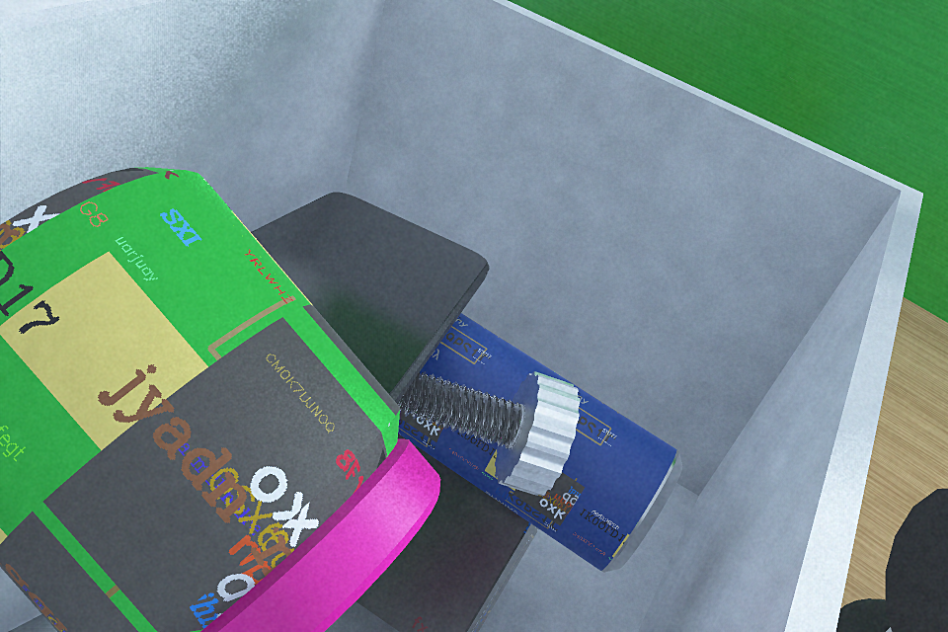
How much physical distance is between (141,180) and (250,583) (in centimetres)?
8.0

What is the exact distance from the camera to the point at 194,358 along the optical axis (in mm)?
157

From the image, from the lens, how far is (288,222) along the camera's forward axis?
31.9cm

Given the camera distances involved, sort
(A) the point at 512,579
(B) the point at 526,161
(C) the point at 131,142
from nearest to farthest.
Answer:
(C) the point at 131,142, (A) the point at 512,579, (B) the point at 526,161

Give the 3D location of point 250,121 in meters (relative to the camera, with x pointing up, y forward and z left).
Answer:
(0.095, 0.419, 0.109)

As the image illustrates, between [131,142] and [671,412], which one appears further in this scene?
[671,412]

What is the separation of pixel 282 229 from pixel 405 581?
146 millimetres

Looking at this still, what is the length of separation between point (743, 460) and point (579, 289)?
0.14m

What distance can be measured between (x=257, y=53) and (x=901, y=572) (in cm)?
37.9

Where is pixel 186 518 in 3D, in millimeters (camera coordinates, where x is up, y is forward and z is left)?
(-36, 151, 50)

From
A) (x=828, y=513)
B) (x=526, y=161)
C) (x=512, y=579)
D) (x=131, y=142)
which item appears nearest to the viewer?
(x=828, y=513)

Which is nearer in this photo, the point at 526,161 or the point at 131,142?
the point at 131,142

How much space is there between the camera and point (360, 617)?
0.39m

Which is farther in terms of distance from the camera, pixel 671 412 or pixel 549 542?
pixel 671 412

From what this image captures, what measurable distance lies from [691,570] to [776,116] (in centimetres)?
58.2

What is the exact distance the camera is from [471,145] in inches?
19.15

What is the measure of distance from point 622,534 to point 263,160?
0.27 m

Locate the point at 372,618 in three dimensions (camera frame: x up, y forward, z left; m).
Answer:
(-0.139, 0.395, 0.047)

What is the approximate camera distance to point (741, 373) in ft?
1.54

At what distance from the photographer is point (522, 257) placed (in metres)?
0.50

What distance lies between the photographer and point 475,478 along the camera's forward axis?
317 millimetres

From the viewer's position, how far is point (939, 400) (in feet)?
2.24

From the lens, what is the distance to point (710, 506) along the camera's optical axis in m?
0.43
